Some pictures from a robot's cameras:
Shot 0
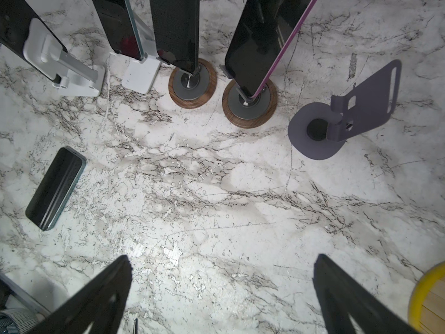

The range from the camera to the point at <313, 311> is 265 millimetres.
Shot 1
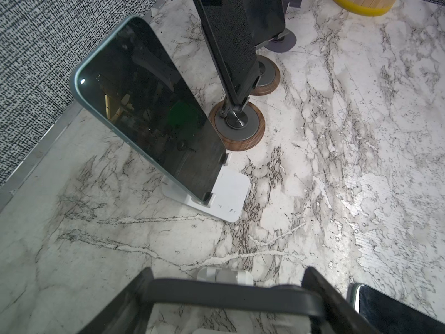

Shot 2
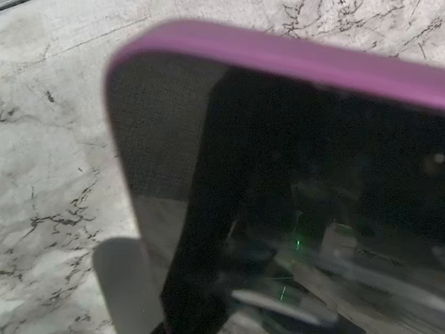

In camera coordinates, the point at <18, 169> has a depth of 257 millimetres.
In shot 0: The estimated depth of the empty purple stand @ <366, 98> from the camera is 196 millimetres.
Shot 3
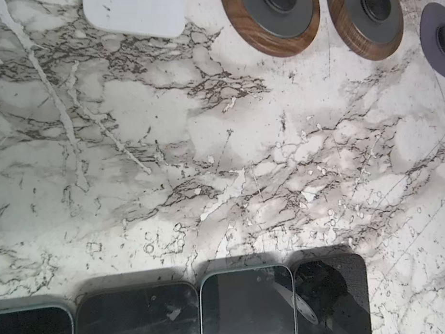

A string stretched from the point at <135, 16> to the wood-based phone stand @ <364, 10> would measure 212 millimetres.
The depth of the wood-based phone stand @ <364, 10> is 301 millimetres.
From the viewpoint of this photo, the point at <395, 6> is 319 millimetres away.
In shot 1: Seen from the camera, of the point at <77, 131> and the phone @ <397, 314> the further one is the point at <77, 131>.
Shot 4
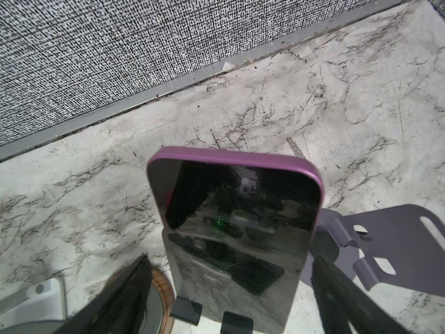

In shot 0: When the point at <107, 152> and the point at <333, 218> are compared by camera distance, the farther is the point at <107, 152>.
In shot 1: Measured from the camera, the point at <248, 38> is 226 millimetres away.
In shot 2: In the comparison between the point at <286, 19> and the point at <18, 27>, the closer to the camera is the point at <286, 19>.
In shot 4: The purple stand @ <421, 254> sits 116 millimetres from the camera.
